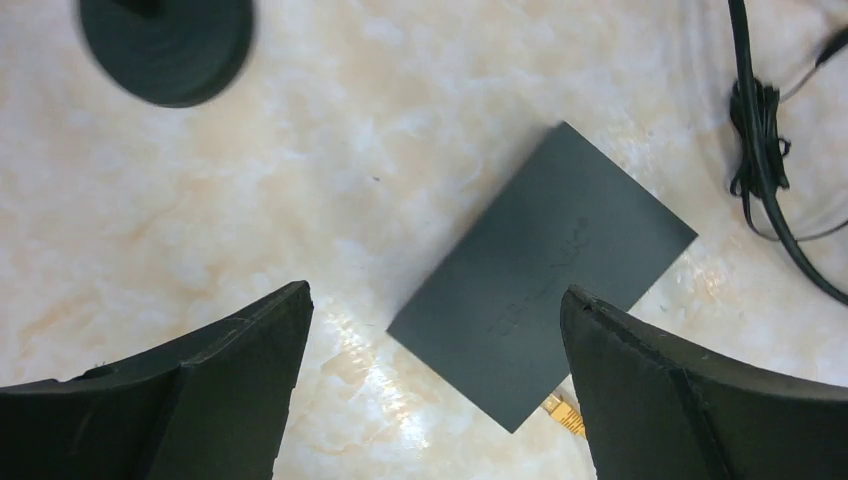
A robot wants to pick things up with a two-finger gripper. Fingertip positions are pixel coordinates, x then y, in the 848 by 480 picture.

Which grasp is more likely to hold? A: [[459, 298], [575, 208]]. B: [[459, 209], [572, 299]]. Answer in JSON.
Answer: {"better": "B", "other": "too_narrow"}

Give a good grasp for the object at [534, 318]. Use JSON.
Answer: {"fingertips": [[466, 210], [580, 295]]}

